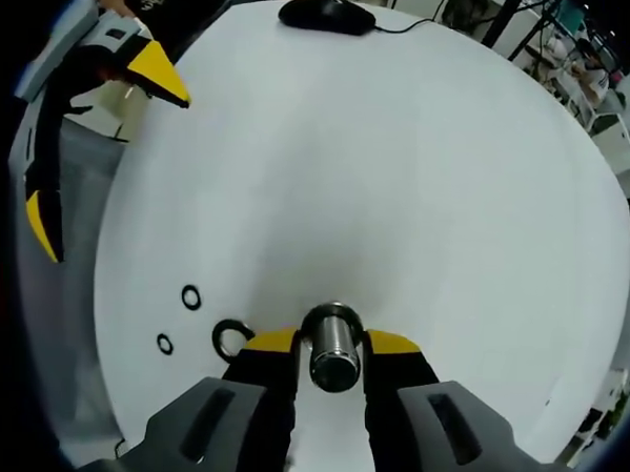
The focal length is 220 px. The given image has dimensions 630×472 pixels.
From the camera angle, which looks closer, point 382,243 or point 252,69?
point 382,243

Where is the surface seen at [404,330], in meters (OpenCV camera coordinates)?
(0.060, 0.064, 0.132)

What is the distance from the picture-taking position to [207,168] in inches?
5.99

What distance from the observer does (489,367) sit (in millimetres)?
122

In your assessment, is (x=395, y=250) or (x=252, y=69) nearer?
(x=395, y=250)

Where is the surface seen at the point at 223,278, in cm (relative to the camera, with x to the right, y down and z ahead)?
(-6.3, 2.9, 14.2)

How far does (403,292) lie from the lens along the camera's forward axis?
0.135 meters

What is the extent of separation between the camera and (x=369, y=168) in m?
0.145

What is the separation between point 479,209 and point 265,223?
160 millimetres

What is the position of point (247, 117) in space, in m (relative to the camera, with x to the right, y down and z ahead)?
(-0.055, -0.095, 0.155)

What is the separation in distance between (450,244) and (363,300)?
0.241 feet

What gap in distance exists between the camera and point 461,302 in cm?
13.2

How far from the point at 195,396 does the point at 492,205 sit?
21.4 cm

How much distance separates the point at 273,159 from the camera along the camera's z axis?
0.150m

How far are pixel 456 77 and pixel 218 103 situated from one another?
9.38 inches

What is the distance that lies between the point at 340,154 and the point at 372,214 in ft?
0.158

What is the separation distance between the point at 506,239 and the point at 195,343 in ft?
0.857

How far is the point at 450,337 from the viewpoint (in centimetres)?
12.9

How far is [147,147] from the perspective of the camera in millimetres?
160

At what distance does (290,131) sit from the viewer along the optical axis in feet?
0.497
